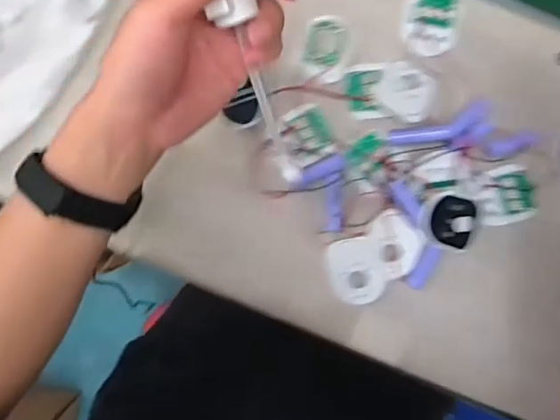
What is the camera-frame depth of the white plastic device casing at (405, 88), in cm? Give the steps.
Edge pixels: (380, 78), (431, 107)
Physical size across the line of sight ≈ 5.1 cm
Size in pixels = sqrt((431 - 380)^2 + (107 - 78)^2) = 59 px
Focal length ≈ 540 px
Distance = focal length * physical size / size in pixels = 540 * 5.1 / 59 = 46.7 cm
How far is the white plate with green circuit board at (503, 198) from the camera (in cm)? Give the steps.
Edge pixels: (507, 163), (506, 225)
Physical size across the line of sight ≈ 5.3 cm
Size in pixels = sqrt((507 - 506)^2 + (225 - 163)^2) = 62 px
Distance = focal length * physical size / size in pixels = 540 * 5.3 / 62 = 46.2 cm
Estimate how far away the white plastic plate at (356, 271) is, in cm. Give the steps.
Edge pixels: (356, 236), (356, 306)
Physical size across the line of sight ≈ 5.9 cm
Size in pixels = 306 - 236 = 70 px
Distance = focal length * physical size / size in pixels = 540 * 5.9 / 70 = 45.5 cm
